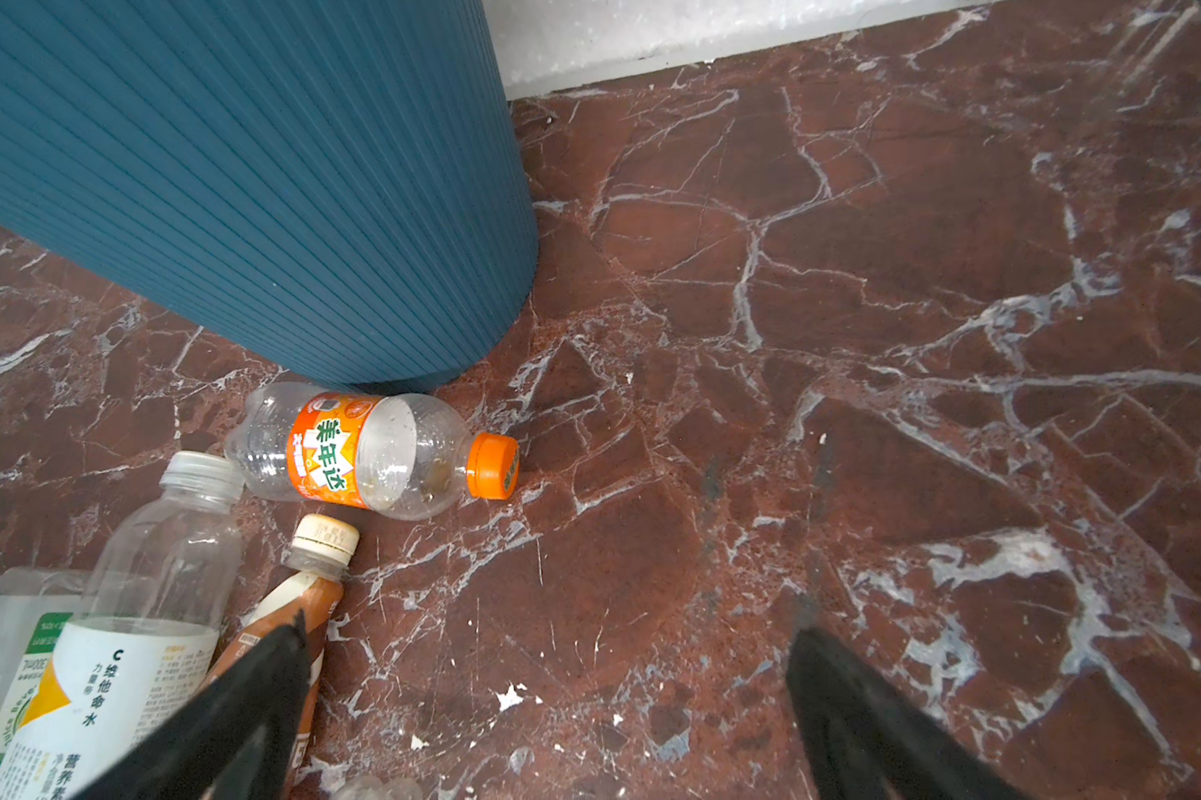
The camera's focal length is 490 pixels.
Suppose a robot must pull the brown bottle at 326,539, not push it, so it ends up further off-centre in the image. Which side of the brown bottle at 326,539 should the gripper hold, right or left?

left

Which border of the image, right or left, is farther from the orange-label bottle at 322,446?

right

